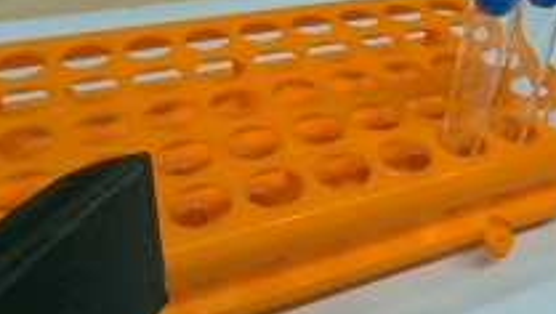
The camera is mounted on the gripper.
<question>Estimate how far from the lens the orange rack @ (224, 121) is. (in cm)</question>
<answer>20.5 cm</answer>
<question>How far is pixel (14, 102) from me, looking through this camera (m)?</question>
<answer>0.219 m</answer>
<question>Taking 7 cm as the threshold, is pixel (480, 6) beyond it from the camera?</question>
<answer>yes</answer>
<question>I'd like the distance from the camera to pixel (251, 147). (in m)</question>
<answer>0.199 m</answer>
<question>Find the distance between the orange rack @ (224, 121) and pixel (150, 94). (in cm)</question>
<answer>3.1 cm</answer>
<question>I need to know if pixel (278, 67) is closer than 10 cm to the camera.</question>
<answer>no</answer>
